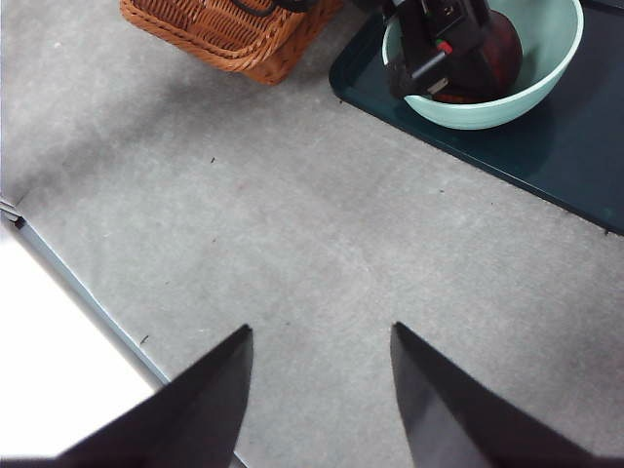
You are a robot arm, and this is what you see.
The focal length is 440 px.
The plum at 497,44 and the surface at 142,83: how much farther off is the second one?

By about 7.1 inches.

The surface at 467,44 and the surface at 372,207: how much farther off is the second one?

By about 2.9 inches.

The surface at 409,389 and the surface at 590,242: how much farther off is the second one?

By about 6.7 inches.

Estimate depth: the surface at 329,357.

Looks like 11.6 inches.

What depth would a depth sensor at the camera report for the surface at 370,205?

12.8 inches, roughly.

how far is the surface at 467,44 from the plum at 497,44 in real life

It comes to 1.3 inches.

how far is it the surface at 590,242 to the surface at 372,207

Around 5.5 inches.

